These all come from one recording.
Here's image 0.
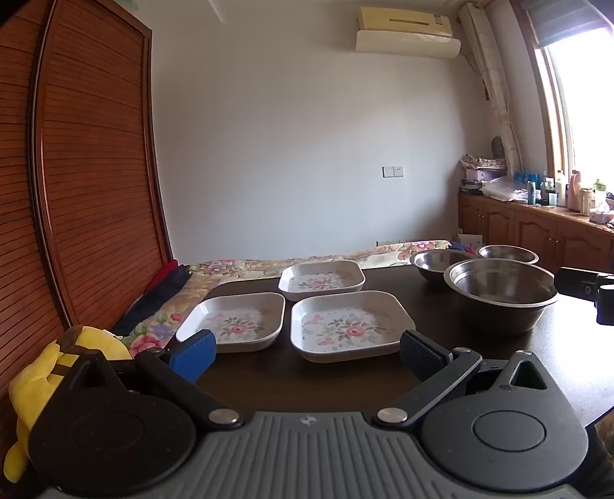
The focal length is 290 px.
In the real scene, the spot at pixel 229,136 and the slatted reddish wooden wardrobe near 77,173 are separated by 161 cm, point to point.
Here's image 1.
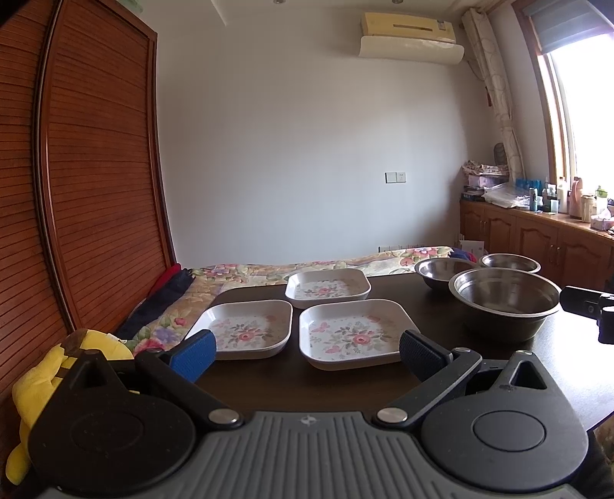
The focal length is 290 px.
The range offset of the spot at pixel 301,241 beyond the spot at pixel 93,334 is 184 cm.
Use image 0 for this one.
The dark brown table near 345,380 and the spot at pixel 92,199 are 102 cm apart.
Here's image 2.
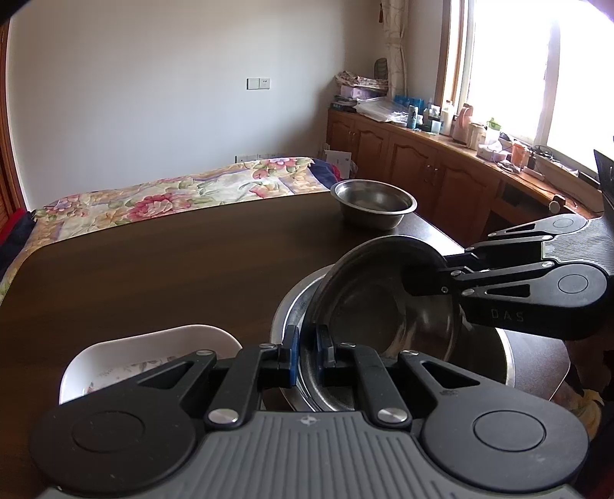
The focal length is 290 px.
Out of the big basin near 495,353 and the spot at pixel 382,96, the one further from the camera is the spot at pixel 382,96.
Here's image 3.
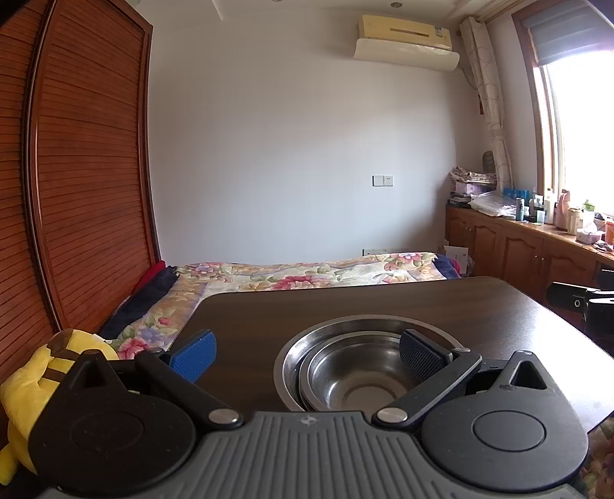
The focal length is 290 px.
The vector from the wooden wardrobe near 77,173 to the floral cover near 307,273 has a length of 118 cm.
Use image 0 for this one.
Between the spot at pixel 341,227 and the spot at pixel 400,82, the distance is 139 cm.
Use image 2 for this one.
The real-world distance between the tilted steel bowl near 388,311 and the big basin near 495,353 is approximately 9 cm.
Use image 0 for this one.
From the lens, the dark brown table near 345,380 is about 28 cm away.
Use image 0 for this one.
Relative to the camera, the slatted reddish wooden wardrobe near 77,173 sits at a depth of 68 cm.
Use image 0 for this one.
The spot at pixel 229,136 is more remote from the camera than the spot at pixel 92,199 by 133 cm.
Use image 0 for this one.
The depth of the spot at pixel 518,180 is 166 cm.
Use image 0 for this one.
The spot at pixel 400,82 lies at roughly 196 cm from the camera.
